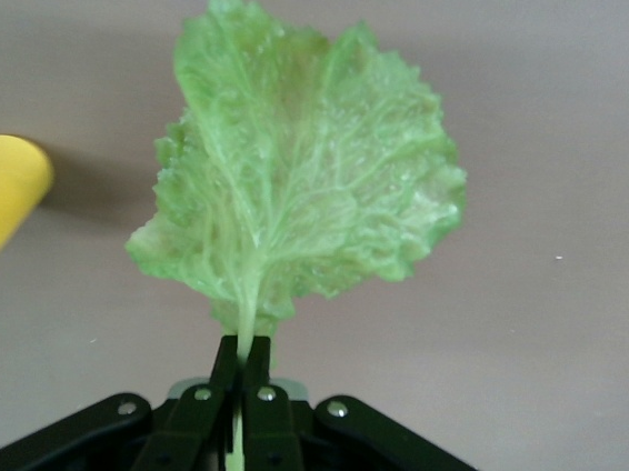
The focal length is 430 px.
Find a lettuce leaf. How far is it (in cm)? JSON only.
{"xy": [311, 177], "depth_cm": 13.1}
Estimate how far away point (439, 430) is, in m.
0.449
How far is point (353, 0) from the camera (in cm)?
24.8
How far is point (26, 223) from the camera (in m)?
0.300
